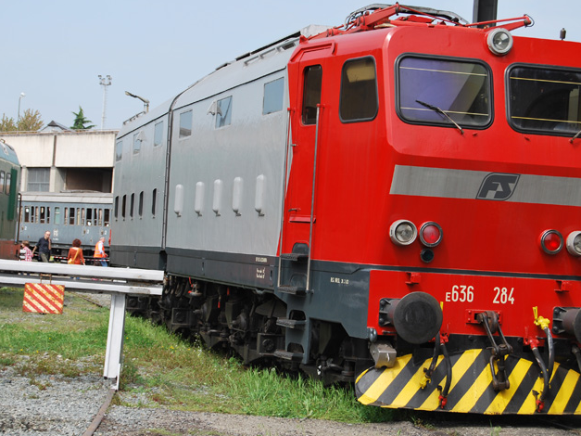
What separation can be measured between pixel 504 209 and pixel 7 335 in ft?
26.5

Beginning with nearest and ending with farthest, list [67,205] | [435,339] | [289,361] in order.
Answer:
[435,339] → [289,361] → [67,205]

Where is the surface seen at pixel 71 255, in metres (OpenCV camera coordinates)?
(-6.46, 1.11, 25.76)

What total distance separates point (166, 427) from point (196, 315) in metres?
6.36

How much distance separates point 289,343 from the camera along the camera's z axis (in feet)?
30.7

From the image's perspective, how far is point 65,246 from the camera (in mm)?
46087

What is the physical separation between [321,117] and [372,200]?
3.88 ft

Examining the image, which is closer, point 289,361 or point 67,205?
point 289,361

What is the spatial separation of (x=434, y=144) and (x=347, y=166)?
0.89m

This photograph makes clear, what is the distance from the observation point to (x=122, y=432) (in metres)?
7.09

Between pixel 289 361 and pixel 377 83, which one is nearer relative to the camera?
pixel 377 83

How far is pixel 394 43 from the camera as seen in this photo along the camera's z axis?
8066 mm

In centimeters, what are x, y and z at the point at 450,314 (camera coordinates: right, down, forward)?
(149, 90, 815)

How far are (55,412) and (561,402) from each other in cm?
467

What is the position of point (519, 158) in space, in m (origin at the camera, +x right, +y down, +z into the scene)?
(2.15, -0.56, 8.22)

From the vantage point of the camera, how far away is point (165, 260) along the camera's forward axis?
1432 cm

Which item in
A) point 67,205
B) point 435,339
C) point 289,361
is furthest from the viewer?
point 67,205

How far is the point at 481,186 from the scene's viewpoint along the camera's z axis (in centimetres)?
819

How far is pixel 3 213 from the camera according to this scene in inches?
919

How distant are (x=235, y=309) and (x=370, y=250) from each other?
3.92 m

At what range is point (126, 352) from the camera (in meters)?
12.5

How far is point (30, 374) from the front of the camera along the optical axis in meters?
9.83
